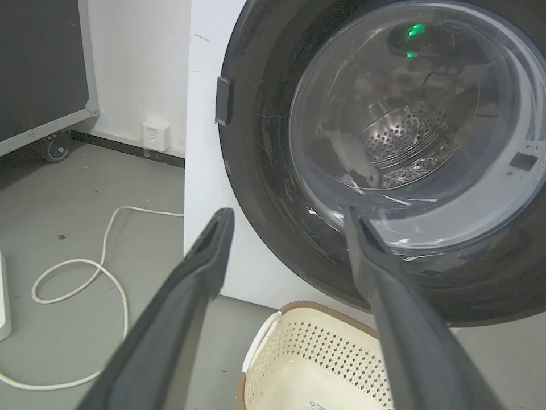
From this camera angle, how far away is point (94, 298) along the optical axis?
64.0 centimetres

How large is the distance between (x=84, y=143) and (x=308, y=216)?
1.191 meters

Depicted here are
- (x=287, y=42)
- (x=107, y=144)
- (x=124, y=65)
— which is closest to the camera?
(x=287, y=42)

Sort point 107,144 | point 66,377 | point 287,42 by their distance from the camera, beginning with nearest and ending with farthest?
point 287,42
point 66,377
point 107,144

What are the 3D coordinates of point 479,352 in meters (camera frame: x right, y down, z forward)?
(0.522, 0.376, 0.660)

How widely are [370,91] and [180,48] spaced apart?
78.0 centimetres

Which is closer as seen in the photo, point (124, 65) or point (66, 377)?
point (66, 377)

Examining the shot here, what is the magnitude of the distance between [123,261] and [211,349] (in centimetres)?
33.6

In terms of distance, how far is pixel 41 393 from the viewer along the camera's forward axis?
47.9 cm

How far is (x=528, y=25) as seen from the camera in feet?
0.890

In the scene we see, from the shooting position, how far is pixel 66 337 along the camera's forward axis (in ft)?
1.848

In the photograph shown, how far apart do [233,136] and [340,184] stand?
198 millimetres

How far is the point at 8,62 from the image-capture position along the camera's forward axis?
0.726 meters

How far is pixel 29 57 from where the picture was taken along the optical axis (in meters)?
0.782

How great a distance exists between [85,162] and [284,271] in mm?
967

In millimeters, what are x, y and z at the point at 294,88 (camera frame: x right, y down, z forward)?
(31, -166, 390)

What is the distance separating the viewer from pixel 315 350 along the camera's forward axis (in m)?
0.567

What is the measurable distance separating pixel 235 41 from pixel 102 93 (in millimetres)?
977

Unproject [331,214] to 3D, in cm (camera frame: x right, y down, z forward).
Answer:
(10.0, 1.8, 47.4)

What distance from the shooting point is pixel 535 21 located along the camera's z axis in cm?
26.6

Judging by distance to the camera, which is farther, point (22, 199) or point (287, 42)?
point (22, 199)

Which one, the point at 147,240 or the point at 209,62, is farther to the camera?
the point at 147,240

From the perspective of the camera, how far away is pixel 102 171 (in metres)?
1.072
